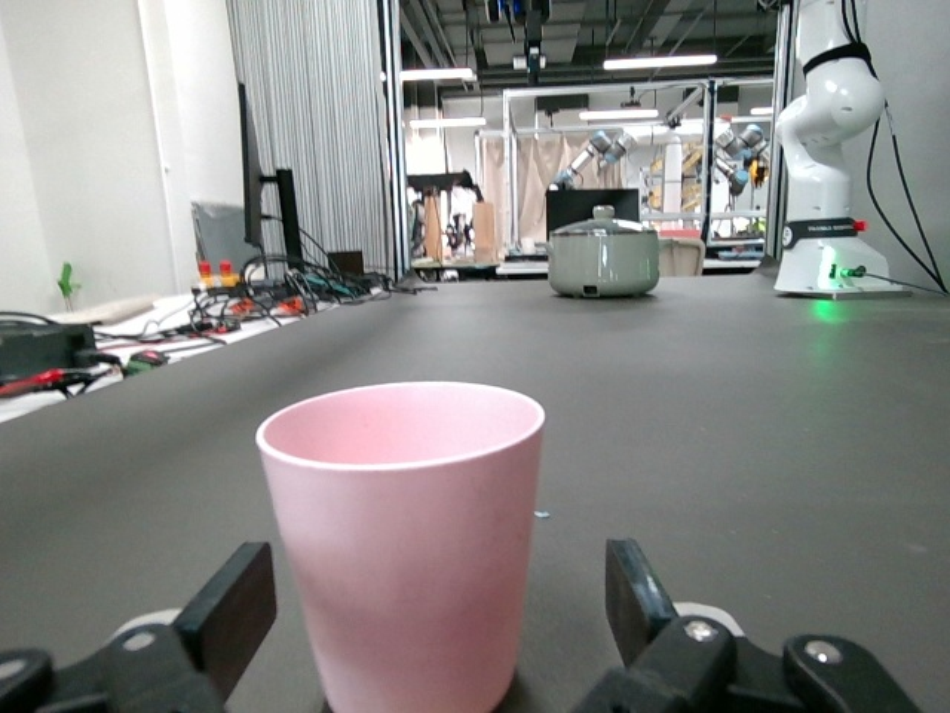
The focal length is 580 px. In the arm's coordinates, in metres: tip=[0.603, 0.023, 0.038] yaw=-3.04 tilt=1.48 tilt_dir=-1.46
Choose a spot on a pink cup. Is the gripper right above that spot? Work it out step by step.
Pink cup: at (404, 483)
Spot straight below the gripper: (451, 684)
Offset right in the picture ≈ -0.003 m
Offset up in the picture ≈ -0.036 m (measured parallel to the ground, though from here the point appears above the landing spot)
Picture right, in the arm's axes = (cos(yaw), sin(yaw)) = (cos(-3.04), sin(-3.04)) = (-0.995, -0.101)
Picture up, in the arm's axes = (-sin(yaw), cos(yaw)) = (0.101, -0.995)
Move = offset right · picture right + offset up · picture up = -0.003 · (-0.995, -0.101) + (-0.036) · (0.101, -0.995) = (-0.001, 0.036) m
Goal = tip + move = (0.603, 0.023) + (-0.001, 0.036) = (0.602, 0.059) m
Distance to move = √((-0.001)² + 0.036²) = 0.036 m
Lined up (within 0.02 m)? 0.036 ≥ 0.02, so no
